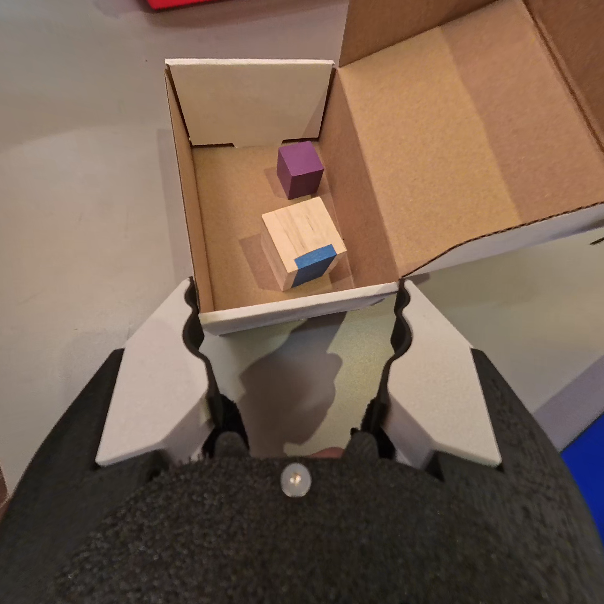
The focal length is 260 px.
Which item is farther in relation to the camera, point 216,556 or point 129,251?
point 129,251

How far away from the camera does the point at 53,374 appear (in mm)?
150

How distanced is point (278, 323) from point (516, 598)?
0.146 m

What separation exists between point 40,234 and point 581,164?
306mm

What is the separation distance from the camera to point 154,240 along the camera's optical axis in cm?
17.7

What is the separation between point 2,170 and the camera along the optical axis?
0.171m

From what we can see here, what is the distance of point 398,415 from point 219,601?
1.94 inches

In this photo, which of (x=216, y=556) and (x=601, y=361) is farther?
(x=601, y=361)

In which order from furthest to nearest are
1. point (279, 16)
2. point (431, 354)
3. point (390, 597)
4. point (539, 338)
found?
point (279, 16) → point (539, 338) → point (431, 354) → point (390, 597)

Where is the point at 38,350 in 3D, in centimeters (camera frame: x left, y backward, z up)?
(15.6, -15.1, -2.9)

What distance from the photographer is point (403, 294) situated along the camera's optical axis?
0.118 meters

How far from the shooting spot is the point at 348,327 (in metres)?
0.184

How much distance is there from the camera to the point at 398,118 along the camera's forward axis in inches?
5.95

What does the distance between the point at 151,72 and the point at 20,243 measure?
164 mm

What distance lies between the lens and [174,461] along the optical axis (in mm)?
63

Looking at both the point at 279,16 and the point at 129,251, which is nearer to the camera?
the point at 129,251

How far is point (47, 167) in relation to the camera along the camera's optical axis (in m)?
0.177

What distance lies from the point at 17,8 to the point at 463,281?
41.2cm

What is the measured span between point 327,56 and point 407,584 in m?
0.338

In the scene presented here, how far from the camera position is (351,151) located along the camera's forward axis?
165mm

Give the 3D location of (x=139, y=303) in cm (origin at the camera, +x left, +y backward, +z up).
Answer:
(10.5, -16.6, -0.1)

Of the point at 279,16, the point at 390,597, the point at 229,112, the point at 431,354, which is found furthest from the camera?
the point at 279,16

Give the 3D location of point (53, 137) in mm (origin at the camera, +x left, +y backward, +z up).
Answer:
(177, -182, 117)
